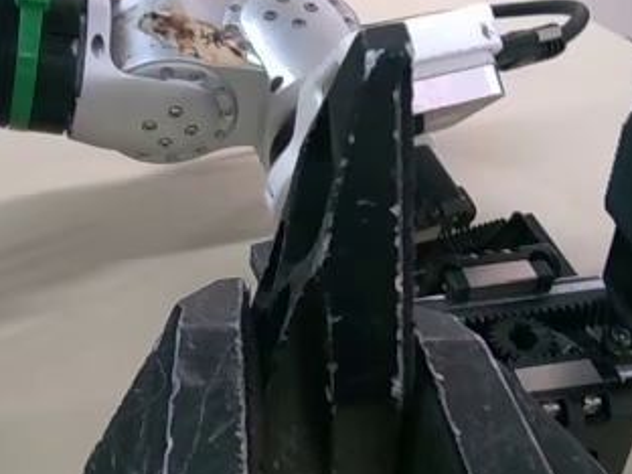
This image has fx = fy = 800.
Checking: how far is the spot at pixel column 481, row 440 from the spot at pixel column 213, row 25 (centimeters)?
About 25.1 centimeters apart.
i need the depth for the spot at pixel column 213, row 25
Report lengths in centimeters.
29.3 centimeters.
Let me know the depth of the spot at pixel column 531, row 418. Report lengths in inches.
Estimated at 2.7 inches.
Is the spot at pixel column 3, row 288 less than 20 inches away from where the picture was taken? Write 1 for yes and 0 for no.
1
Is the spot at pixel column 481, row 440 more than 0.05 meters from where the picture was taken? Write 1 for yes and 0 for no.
1
